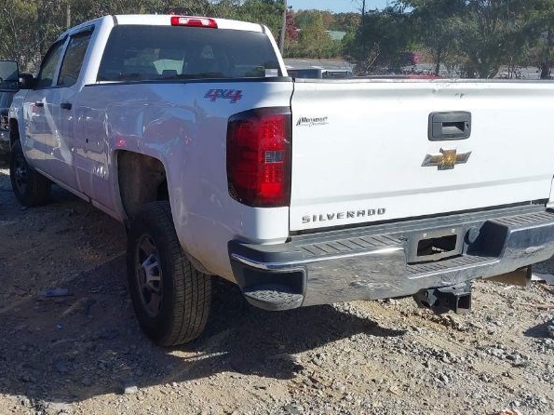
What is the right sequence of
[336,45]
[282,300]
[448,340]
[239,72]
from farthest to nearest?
[336,45] → [239,72] → [448,340] → [282,300]

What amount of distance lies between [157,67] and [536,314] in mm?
3460

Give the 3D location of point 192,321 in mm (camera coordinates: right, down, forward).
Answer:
(-489, 656, 3740)

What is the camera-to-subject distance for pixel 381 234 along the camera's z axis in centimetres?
330

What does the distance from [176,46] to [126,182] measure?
149cm

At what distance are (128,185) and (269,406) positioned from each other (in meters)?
1.86

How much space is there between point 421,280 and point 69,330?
2.35m

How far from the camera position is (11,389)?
353 centimetres

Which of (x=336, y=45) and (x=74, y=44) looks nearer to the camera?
(x=74, y=44)

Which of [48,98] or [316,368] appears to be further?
[48,98]

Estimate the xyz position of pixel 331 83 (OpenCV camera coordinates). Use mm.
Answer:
(257, -582, 3012)

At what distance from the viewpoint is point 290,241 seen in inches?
122

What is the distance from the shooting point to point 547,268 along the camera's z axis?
19.0 feet

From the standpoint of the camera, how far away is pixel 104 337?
13.6 ft

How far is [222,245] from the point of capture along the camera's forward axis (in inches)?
125

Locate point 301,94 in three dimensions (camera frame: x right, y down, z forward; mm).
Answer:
(111, -521, 2961)

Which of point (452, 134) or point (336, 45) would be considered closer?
point (452, 134)

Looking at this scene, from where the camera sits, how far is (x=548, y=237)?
377cm

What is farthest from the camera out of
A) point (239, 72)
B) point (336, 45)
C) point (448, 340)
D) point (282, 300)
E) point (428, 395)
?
point (336, 45)

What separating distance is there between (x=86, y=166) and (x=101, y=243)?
119 cm

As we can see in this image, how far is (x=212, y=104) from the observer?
3.17 m

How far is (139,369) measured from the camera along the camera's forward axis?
12.3 feet

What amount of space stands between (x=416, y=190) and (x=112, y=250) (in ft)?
10.8
